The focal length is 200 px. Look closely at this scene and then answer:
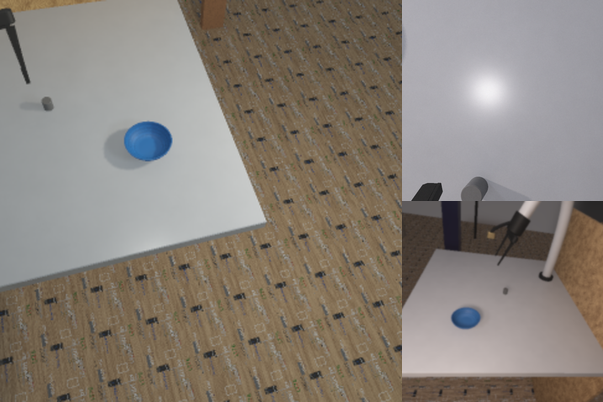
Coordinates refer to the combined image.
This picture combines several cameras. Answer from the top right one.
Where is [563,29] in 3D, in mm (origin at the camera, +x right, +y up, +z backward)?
(74, 86, -242)

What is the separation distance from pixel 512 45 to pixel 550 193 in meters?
0.184

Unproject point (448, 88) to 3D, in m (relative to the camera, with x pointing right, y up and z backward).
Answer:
(-0.067, 0.016, -0.263)

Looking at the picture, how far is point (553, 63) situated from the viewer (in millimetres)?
243

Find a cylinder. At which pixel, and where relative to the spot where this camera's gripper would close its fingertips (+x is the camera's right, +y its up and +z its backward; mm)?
(474, 190), offset (-50, -53, -124)

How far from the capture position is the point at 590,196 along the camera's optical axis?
0.755ft

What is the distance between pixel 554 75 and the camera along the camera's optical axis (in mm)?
242

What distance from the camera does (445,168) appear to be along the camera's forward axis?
0.855ft

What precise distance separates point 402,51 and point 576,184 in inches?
10.69

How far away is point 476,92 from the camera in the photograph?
257 millimetres

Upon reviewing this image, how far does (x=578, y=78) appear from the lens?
237 mm

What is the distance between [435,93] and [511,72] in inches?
3.88

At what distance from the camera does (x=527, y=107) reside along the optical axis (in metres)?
0.246

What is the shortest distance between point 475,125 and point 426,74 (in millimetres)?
90

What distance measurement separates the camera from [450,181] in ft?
0.849
